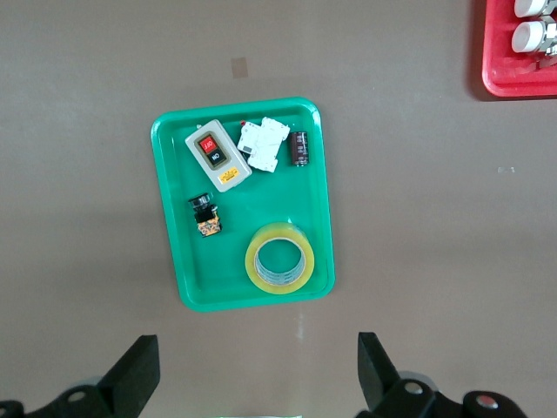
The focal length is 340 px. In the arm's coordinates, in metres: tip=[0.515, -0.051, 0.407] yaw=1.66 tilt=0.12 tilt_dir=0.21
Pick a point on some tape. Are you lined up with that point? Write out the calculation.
Tape: at (279, 283)
Going straight down, the gripper lands at: (271, 198)
Offset right in the picture ≈ 0.011 m
Offset up in the picture ≈ -0.134 m
Picture right, in the arm's axes = (cos(yaw), sin(yaw)) = (cos(1.66), sin(1.66)) = (-0.089, 0.996)
Picture up, in the arm's axes = (-sin(yaw), cos(yaw)) = (-0.996, -0.089)
Move = offset right × picture right + offset up × picture up = 0.011 × (-0.089, 0.996) + (-0.134) × (-0.996, -0.089) = (0.132, 0.023) m
New position = tip + move = (0.515, -0.051) + (0.132, 0.023) = (0.647, -0.028) m
Length of the move = √(0.132² + 0.023²) = 0.134 m
Lined up (within 0.02 m)? 0.134 ≥ 0.02, so no
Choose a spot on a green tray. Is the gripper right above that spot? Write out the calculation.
Green tray: at (287, 195)
Going straight down, the gripper lands at: (271, 198)
Offset right in the picture ≈ 0.028 m
Offset up in the picture ≈ 0.005 m
Picture right, in the arm's axes = (cos(yaw), sin(yaw)) = (cos(1.66), sin(1.66)) = (-0.089, 0.996)
Picture up, in the arm's axes = (-sin(yaw), cos(yaw)) = (-0.996, -0.089)
Move = offset right × picture right + offset up × picture up = 0.028 × (-0.089, 0.996) + 0.005 × (-0.996, -0.089) = (-0.007, 0.027) m
New position = tip + move = (0.515, -0.051) + (-0.007, 0.027) = (0.508, -0.024) m
Length of the move = √((-0.007)² + 0.027²) = 0.028 m
Lined up (within 0.02 m)? 0.028 ≥ 0.02, so no
